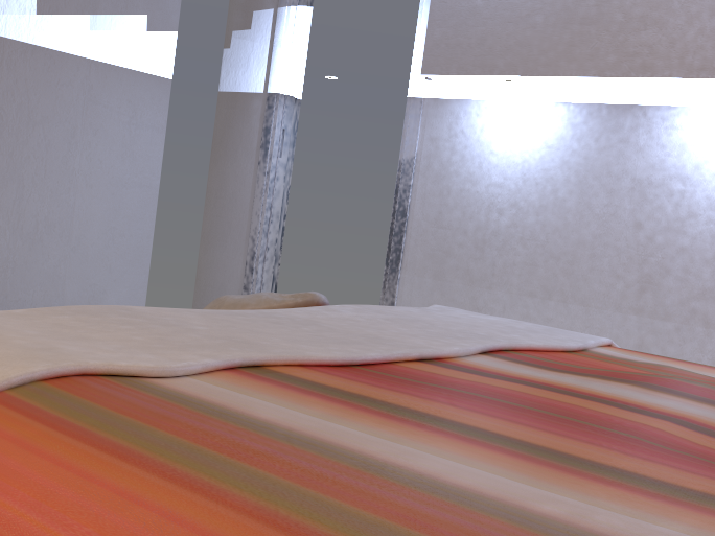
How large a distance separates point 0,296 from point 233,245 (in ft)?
4.13

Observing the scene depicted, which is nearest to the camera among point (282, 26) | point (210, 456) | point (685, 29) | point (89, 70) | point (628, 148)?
point (210, 456)

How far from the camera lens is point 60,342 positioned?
127 cm

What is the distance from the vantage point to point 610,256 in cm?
371

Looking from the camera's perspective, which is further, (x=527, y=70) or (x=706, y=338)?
(x=527, y=70)

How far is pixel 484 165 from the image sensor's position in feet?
13.5

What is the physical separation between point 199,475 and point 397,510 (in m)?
0.19

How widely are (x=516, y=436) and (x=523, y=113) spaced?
3.06 m

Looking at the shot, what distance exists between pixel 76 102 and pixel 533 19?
2230 mm

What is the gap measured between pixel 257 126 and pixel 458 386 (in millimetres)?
3802

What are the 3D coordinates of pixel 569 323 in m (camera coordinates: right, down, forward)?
(0.88, 0.23, 3.82)

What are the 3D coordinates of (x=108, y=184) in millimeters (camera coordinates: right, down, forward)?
(-1265, -424, 4734)

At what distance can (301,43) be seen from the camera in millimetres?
4958

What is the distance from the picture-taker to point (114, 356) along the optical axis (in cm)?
121

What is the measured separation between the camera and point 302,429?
39.9 inches

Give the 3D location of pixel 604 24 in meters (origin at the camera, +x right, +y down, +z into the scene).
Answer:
(0.94, -0.93, 3.53)

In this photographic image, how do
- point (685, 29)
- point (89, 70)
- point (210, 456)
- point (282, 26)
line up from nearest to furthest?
point (210, 456) < point (685, 29) < point (89, 70) < point (282, 26)

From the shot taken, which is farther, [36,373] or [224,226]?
[224,226]

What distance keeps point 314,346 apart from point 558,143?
2.61 meters

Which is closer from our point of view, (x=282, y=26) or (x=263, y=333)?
(x=263, y=333)

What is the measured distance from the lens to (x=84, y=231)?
183 inches

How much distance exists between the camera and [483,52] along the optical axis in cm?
387

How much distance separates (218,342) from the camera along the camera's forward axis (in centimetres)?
143
